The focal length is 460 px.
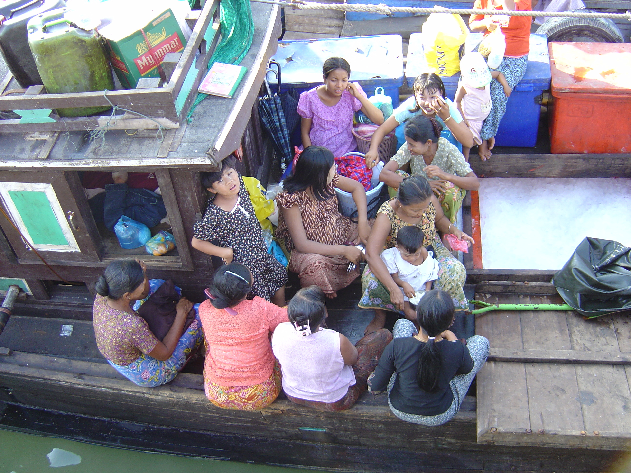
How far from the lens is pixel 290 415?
10.1ft

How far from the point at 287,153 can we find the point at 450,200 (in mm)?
1680

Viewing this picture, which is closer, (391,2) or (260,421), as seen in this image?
(260,421)

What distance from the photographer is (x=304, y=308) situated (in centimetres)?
244

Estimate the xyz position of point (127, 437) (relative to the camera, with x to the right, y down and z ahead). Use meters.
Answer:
(-1.59, 1.69, 3.87)

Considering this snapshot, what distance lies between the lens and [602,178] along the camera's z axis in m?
4.42

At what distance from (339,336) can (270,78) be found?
2816mm

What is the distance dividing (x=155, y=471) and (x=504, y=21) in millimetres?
4974

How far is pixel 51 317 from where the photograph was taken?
3.97m

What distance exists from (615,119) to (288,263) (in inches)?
128

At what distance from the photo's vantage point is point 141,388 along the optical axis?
3234mm

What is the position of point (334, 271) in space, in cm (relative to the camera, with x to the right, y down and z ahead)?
(14, 27, 354)

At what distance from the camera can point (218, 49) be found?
3277 mm

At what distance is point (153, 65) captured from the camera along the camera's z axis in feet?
9.28

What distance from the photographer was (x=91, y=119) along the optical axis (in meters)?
2.67

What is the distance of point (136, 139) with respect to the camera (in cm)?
271

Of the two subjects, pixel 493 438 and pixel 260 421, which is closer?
pixel 493 438

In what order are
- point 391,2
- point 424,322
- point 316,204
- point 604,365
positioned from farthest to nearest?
point 391,2
point 316,204
point 604,365
point 424,322

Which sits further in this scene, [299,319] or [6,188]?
[6,188]

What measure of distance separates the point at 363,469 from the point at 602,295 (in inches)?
83.2

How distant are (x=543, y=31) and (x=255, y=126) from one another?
416 centimetres

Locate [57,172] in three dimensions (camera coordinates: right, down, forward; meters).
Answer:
(-1.64, -0.41, 2.92)

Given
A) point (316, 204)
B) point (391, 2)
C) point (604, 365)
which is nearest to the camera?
point (604, 365)
